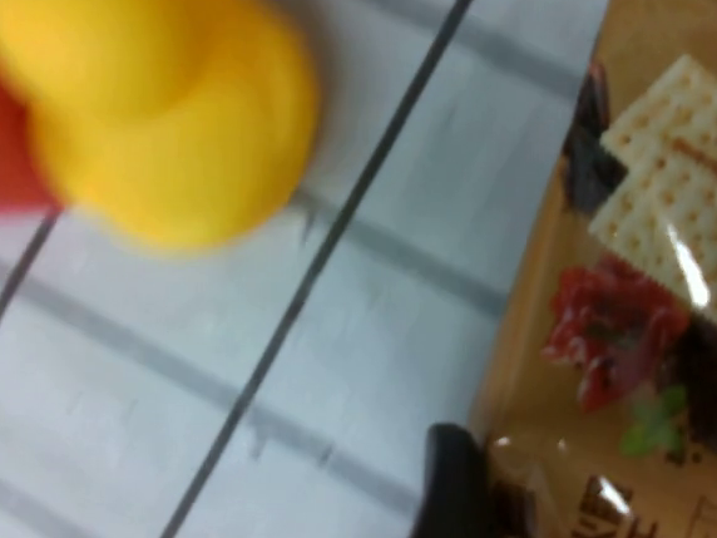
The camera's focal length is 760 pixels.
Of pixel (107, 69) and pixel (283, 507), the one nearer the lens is pixel (107, 69).
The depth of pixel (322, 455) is 145 mm.
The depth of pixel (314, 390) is 145 mm.
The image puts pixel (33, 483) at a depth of 154 mm.
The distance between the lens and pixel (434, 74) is 140 mm.
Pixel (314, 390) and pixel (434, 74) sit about 63 mm from each other.
